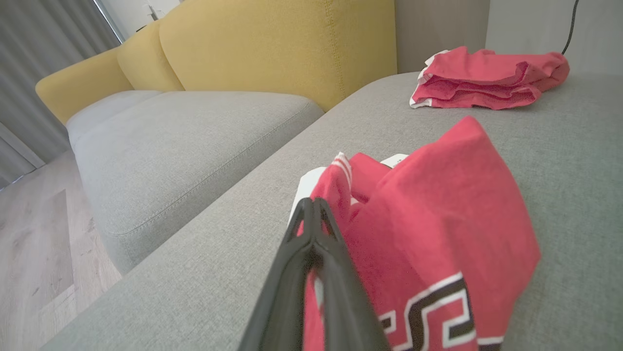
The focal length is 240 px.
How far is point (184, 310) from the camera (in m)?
0.19
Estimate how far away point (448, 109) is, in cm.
31.4
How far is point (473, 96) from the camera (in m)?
0.29
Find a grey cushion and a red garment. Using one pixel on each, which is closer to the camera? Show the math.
Grey cushion: pixel (178, 306), depth ≈ 19.3 cm
Red garment: pixel (498, 82), depth ≈ 26.6 cm
Depths: 19.3 < 26.6
Answer: grey cushion
